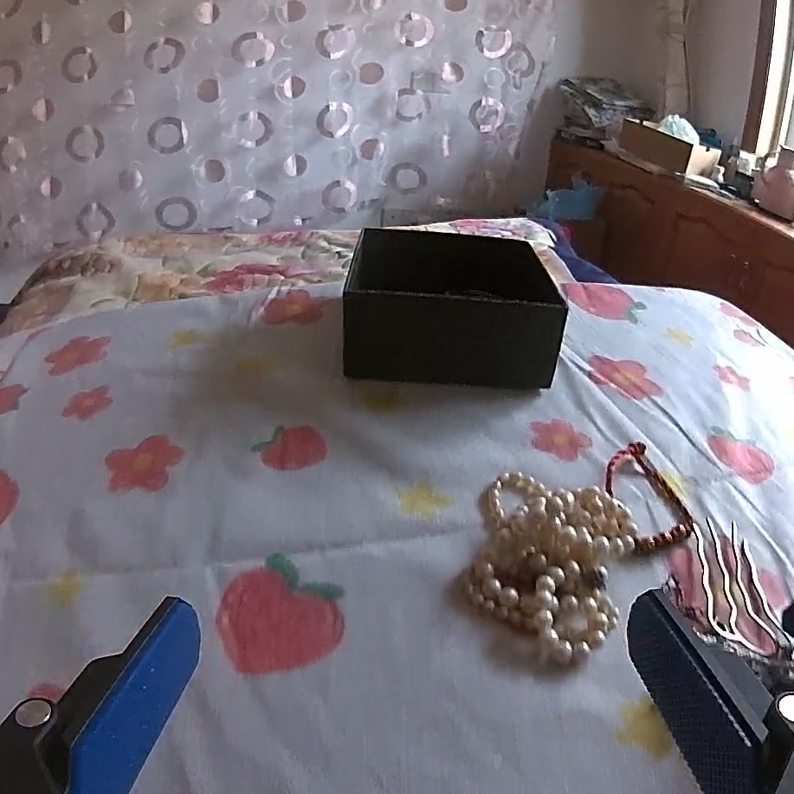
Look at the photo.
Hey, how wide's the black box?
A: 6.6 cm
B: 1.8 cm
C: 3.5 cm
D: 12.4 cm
D
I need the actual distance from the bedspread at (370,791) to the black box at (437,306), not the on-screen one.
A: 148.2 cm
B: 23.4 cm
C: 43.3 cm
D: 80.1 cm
B
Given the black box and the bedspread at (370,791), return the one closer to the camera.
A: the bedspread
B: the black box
A
